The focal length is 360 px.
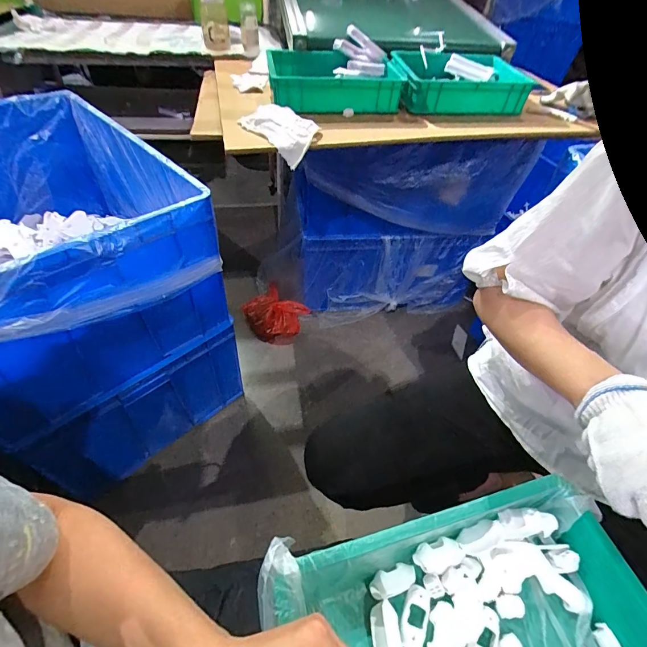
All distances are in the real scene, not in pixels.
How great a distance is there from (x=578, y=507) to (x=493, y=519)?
0.088 meters

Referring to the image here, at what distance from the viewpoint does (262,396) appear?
1.218 m

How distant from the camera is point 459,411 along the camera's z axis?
21.99 inches

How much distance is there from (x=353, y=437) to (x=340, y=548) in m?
0.215

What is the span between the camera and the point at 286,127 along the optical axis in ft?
2.679

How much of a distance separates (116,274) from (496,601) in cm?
69.7

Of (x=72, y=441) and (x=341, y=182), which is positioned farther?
(x=341, y=182)

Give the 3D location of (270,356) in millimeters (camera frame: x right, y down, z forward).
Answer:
(-198, 124, 1338)

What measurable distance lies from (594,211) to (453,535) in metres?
0.383

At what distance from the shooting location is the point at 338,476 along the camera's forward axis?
1.819 ft

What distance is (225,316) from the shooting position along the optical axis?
0.929 m

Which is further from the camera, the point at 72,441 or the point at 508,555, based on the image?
the point at 72,441

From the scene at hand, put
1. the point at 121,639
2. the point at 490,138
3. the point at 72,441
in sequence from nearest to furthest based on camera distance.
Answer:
the point at 121,639, the point at 72,441, the point at 490,138

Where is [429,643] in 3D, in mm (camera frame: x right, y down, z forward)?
(106, 322, 362)

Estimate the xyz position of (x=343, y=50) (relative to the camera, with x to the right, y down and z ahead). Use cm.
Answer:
(5.5, -75.9, 100.4)

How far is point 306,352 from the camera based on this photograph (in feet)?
4.708

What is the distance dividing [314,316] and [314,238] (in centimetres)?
34.3

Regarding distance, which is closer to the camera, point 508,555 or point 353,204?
point 508,555

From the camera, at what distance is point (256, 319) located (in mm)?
1344

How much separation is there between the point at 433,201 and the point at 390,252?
234mm

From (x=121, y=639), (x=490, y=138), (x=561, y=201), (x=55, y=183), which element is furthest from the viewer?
(x=55, y=183)

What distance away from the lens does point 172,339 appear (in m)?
0.842

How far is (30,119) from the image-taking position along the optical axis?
3.059 ft
